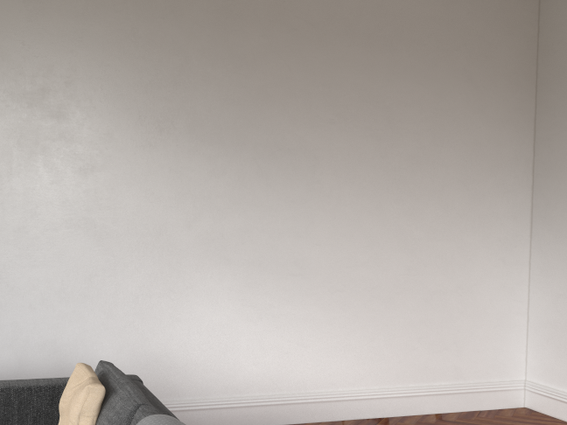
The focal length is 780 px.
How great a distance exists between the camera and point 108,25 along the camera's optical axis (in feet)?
18.4

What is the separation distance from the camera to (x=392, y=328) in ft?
21.3

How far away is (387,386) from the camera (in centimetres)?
648

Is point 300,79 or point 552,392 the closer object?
point 300,79

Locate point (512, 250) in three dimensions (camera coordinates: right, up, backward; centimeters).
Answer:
(201, -34, -695)

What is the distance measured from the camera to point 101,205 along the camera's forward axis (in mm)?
5576

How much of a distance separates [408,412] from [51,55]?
403 cm

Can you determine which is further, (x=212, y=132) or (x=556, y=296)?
(x=556, y=296)

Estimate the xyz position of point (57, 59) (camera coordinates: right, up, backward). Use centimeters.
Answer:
(-160, 108, -546)

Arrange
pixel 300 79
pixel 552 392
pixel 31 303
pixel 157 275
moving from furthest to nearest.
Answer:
1. pixel 552 392
2. pixel 300 79
3. pixel 157 275
4. pixel 31 303

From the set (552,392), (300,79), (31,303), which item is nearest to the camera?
(31,303)

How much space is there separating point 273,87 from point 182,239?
1.38m

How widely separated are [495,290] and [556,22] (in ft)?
7.73

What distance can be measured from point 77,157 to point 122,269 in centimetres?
87

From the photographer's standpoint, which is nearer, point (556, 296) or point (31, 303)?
point (31, 303)

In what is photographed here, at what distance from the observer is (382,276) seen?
6.46 meters

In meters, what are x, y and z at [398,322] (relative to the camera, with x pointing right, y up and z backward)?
(0.96, -0.92, -6.52)

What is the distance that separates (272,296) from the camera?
608 centimetres

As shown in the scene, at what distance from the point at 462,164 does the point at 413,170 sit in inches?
19.0

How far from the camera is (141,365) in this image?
5.69m

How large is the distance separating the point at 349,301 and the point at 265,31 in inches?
88.5

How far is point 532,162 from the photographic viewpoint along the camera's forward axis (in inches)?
277

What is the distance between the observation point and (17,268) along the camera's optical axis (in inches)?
211
